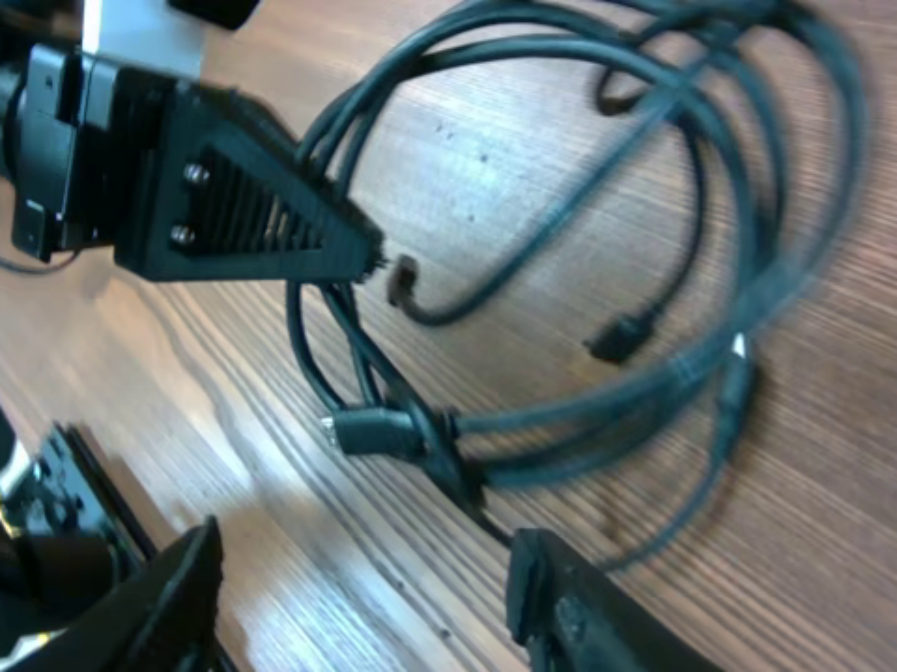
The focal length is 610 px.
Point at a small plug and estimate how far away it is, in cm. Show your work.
Location: (626, 335)
Opposite edges: (598, 358), (647, 318)
Apparent span = √((647 − 598)² + (358 − 318)²) = 63 px
Actual span ≈ 3.0 cm
Distance = focal length × actual span ÷ apparent span = 610 × 3.0 ÷ 63 = 29.0 cm
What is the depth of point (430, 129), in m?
0.388
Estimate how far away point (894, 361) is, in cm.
23.8
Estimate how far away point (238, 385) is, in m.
0.419
